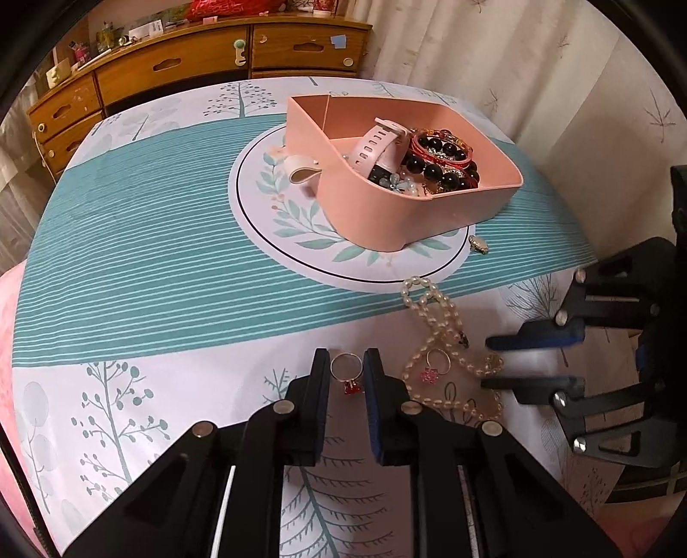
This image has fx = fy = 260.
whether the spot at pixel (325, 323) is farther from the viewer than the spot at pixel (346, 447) Yes
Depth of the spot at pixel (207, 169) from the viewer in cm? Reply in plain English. In camera coordinates, the spot at pixel (207, 169) has a depth of 17.4 centimetres.
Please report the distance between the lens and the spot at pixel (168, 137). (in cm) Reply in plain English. Relative to the camera, the spot at pixel (168, 137) sits at a depth of 18.8 centimetres.
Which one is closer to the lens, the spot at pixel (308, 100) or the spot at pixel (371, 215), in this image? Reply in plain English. Comparing the spot at pixel (308, 100) with the spot at pixel (371, 215), the nearer to the camera is the spot at pixel (371, 215).
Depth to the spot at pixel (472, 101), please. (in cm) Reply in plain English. From where the picture was taken, the spot at pixel (472, 101) is about 38.5 centimetres away.
